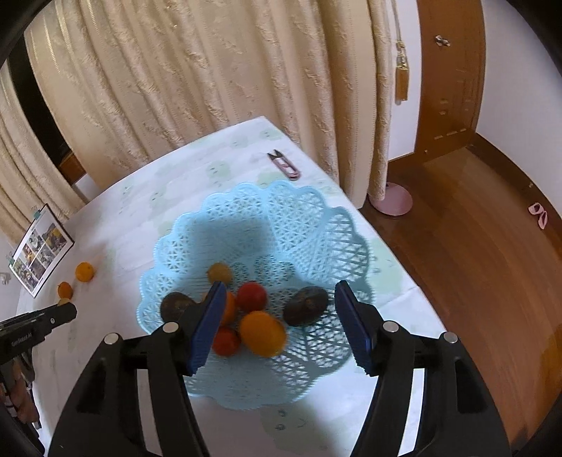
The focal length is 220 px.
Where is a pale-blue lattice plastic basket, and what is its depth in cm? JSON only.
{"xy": [305, 224], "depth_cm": 21.8}
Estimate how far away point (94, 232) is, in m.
0.372
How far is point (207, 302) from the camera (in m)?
0.093
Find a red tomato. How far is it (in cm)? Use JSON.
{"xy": [250, 297], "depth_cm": 18.2}
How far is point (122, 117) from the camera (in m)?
0.448
